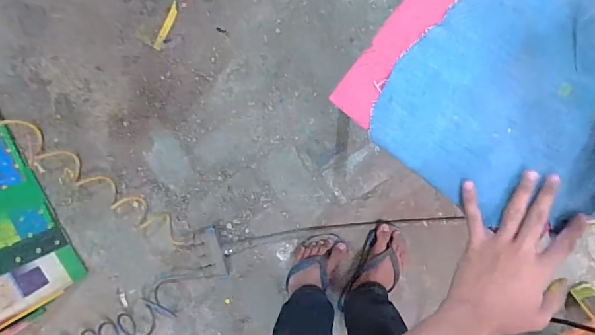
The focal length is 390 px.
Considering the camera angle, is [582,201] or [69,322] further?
[69,322]

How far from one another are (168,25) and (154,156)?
316mm

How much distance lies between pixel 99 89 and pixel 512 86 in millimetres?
921

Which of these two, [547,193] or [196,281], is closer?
[547,193]

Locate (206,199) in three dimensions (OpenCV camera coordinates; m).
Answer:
(-0.219, 0.076, 0.968)

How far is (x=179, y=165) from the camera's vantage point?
38.35 inches

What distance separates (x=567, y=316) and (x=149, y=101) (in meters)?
1.12

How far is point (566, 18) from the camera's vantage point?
0.38 meters

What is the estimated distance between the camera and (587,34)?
0.38 metres

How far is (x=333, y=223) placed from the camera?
934 millimetres

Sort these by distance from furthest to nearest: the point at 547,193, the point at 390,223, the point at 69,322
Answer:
the point at 69,322, the point at 390,223, the point at 547,193

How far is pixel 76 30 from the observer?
0.96 metres

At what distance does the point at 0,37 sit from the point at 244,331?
0.93 m

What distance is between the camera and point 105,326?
99.1 centimetres

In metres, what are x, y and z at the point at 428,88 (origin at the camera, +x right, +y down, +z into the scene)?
(0.139, -0.083, 0.406)

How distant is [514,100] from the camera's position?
1.301 ft

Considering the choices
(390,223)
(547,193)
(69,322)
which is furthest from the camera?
(69,322)

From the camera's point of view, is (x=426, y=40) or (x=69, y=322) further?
(x=69, y=322)

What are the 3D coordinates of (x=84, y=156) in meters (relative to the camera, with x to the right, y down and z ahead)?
(-0.523, -0.028, 0.999)

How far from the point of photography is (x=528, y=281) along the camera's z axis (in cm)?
36.3

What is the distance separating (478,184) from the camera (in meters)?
0.41

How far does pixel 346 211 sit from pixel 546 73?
59.3 cm

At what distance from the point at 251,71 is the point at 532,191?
0.68 metres
